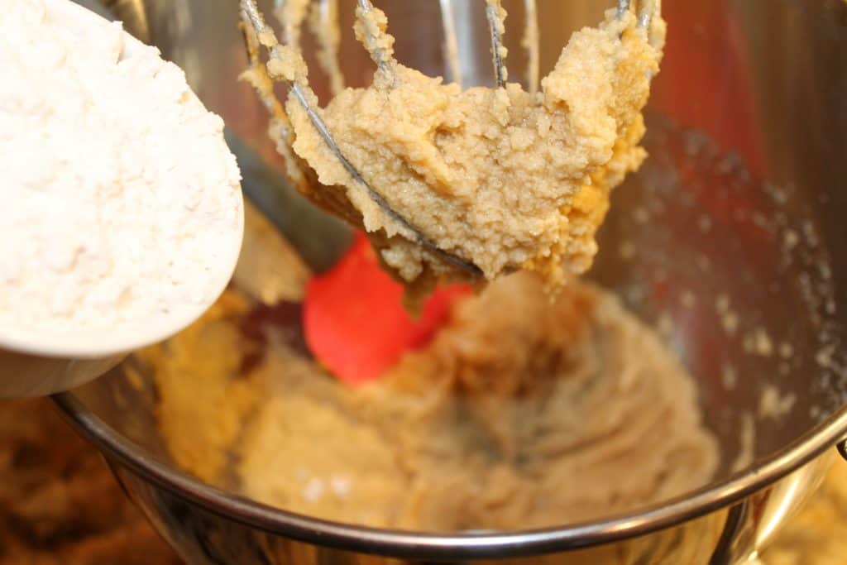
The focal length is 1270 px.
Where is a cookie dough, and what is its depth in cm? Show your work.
Location: (446, 417)
Edges: (162, 417), (700, 417)
Span in pixels = 700 − 162 = 538 px
True span ≈ 15.5 cm
Depth = focal length × true span ÷ span in pixels = 1270 × 15.5 ÷ 538 = 36.6 cm
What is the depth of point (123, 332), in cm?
23.8
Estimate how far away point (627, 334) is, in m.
0.389
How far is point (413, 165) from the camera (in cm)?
26.3
